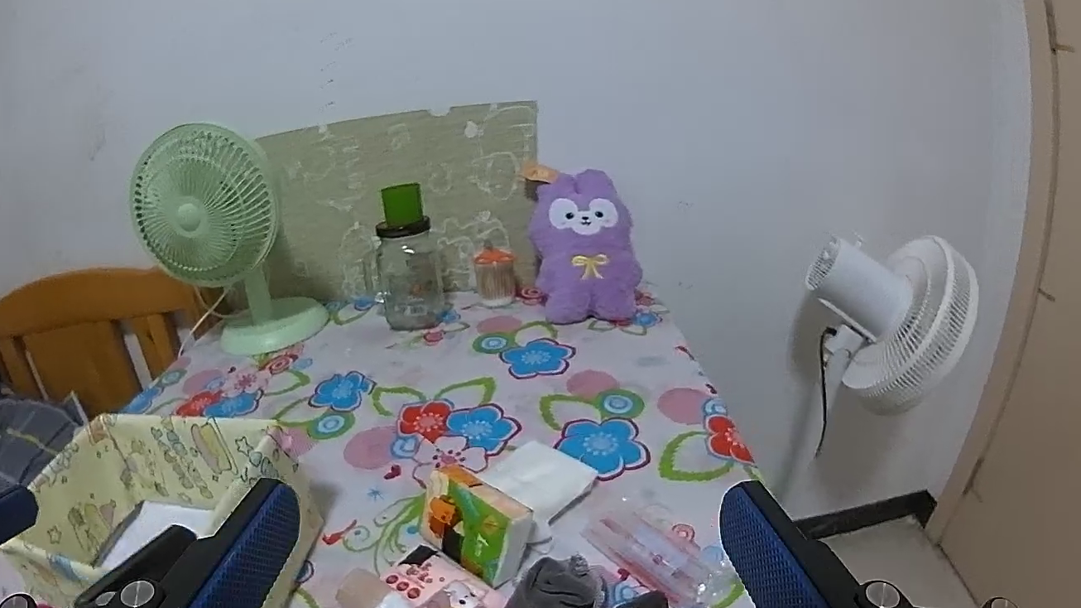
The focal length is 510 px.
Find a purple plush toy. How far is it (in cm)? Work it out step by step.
Position in the image: (578, 221)
Opposite edges: (541, 255), (630, 241)
Size in the image = sqrt((630 - 541)**2 + (255 - 241)**2) = 90 px
Real size ~ 12.1 cm
Distance from the camera = focal length * real size / size in the image = 510 * 12.1 / 90 = 68.6 cm
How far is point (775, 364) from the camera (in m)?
0.84
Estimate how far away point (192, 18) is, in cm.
60.0
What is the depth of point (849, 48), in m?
0.60
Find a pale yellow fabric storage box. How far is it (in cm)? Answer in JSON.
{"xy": [123, 460], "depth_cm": 33.8}
